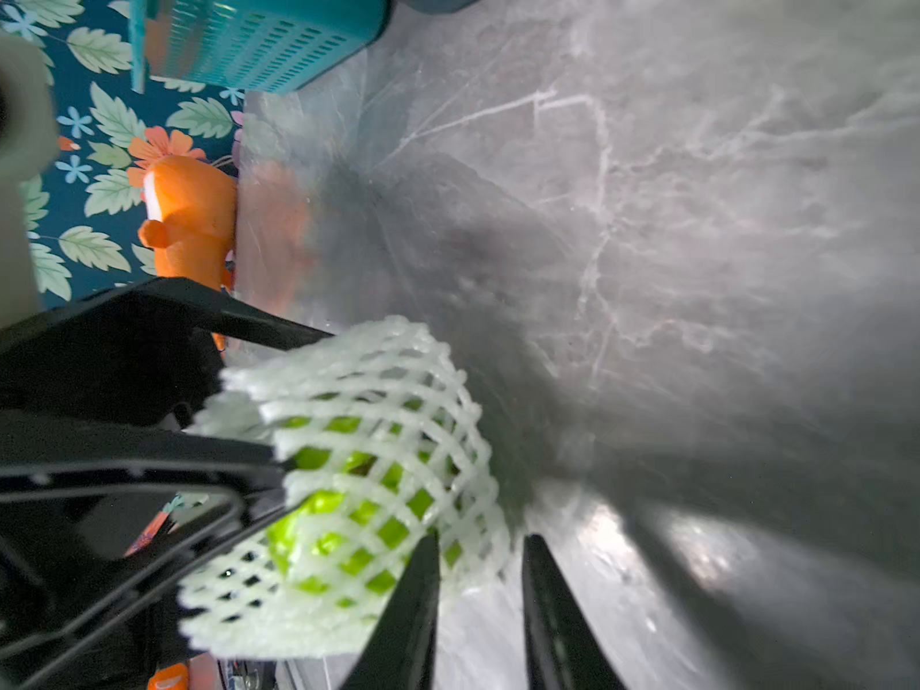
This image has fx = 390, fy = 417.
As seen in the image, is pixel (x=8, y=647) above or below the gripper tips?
below
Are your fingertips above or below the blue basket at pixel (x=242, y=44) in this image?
below
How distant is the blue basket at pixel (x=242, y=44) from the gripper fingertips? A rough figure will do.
11 inches
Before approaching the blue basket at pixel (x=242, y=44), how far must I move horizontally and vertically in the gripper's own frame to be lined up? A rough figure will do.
left 5 inches / up 5 inches
